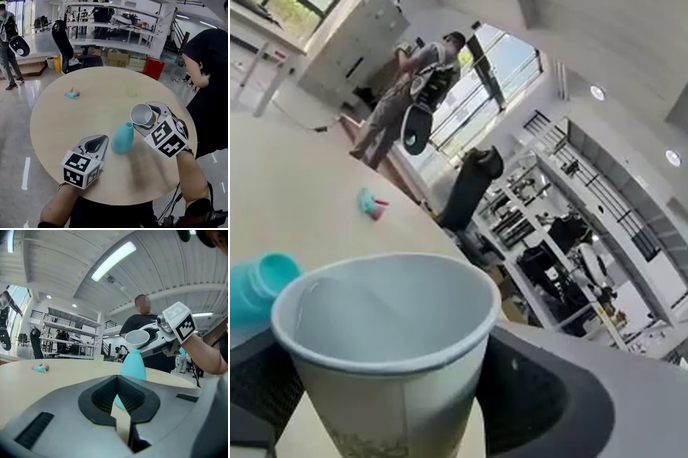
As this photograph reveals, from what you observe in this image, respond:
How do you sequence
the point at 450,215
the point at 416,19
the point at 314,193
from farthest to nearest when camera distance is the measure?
the point at 416,19 > the point at 450,215 > the point at 314,193

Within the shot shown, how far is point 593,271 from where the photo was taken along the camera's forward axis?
6.200 ft

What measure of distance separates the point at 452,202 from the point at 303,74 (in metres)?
3.14

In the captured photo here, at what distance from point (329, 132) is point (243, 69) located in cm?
137.4

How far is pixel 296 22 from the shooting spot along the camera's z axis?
2255 millimetres

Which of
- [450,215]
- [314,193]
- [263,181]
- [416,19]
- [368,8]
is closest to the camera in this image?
[263,181]

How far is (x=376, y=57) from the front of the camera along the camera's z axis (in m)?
3.02

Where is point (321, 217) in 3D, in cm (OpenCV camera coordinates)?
(-20.9, -1.6, 32.3)

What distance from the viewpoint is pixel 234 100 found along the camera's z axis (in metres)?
1.28

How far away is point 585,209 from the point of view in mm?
2051

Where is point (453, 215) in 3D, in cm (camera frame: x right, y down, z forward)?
(-3.4, -8.8, 160.3)

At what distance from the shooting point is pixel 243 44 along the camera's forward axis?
6.060 feet

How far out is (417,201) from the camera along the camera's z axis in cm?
275.6

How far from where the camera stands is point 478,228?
2081 mm

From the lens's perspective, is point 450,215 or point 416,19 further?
point 416,19

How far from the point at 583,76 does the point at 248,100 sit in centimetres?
366.9

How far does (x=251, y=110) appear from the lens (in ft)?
4.67

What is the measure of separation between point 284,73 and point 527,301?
267.2 cm

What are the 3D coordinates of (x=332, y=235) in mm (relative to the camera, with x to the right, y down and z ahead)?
(-186, 14, 319)

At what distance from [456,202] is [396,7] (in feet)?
10.73

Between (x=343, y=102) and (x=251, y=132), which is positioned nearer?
(x=251, y=132)

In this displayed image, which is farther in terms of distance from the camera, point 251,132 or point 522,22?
point 522,22

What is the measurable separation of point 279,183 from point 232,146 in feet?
0.30
